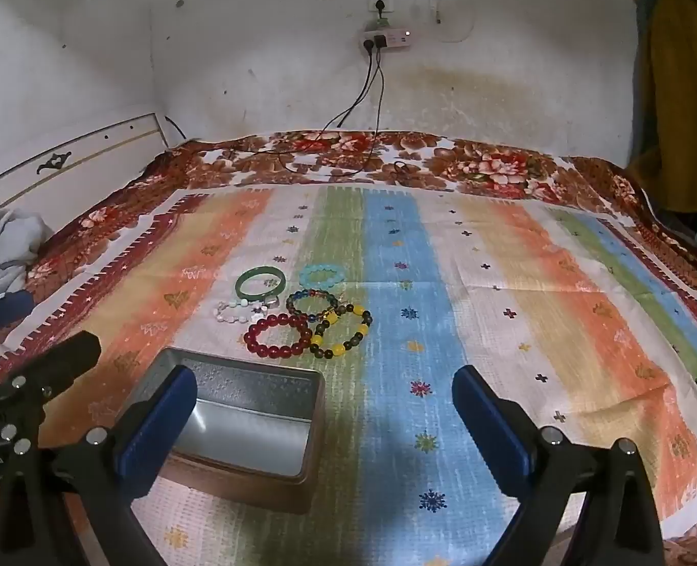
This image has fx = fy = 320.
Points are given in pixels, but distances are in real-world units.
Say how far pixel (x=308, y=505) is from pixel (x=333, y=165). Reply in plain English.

They're about 90.2 cm apart.

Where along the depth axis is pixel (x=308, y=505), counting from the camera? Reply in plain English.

18.6 cm from the camera.

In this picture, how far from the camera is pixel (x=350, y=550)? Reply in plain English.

The camera is 16.3 cm from pixel (x=350, y=550).

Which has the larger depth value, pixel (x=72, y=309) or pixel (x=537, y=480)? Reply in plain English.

Pixel (x=72, y=309) is more distant.

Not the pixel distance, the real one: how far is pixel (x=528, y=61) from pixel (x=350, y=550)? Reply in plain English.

I get 140.0 cm.

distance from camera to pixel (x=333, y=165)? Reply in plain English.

About 92.0 cm from the camera.

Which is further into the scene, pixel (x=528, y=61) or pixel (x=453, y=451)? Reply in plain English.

It's pixel (x=528, y=61).

